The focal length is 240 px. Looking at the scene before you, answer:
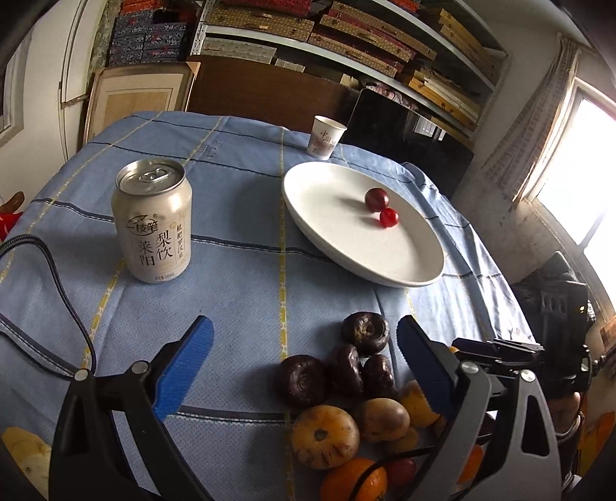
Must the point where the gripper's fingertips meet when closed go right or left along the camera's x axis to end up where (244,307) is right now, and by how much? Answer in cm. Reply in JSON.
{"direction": "left", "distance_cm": 5.1}

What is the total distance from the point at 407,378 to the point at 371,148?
1287 millimetres

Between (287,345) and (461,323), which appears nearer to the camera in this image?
(287,345)

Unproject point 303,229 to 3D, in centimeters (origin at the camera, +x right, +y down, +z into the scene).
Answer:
(-0.1, -2.6, 24.9)

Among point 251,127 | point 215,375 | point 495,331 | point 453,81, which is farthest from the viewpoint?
point 453,81

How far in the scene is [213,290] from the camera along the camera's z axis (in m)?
0.19

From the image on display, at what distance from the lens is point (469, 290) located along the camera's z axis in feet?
1.10

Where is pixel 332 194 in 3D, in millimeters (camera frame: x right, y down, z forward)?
(45, -94, 368)

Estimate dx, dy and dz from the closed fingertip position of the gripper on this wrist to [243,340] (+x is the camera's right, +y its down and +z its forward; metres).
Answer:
(-0.047, 0.033, 0.042)

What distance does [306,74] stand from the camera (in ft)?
3.22

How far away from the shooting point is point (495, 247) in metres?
1.21

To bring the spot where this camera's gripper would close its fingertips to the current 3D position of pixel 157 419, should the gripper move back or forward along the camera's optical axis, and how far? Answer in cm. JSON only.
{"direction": "back", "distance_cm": 8.6}

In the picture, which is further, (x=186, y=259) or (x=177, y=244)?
(x=186, y=259)

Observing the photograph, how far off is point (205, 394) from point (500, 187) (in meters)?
1.75

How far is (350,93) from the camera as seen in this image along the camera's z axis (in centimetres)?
107.1

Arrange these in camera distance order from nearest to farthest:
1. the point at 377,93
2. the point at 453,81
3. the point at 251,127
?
the point at 251,127, the point at 377,93, the point at 453,81

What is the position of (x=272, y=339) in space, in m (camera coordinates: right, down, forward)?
(-0.026, 0.069, 0.182)

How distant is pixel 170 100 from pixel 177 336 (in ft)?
4.08

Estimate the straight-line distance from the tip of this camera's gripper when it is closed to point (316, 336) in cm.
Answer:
7.7

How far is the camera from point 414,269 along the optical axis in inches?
11.85

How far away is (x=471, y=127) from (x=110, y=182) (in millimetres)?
1938

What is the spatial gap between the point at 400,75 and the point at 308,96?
1.959 ft

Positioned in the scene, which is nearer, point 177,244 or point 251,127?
point 177,244

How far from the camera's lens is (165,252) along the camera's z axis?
0.16 meters

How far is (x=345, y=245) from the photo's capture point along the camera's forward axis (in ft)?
0.95

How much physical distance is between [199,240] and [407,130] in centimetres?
136.3

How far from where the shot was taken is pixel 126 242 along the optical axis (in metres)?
0.14
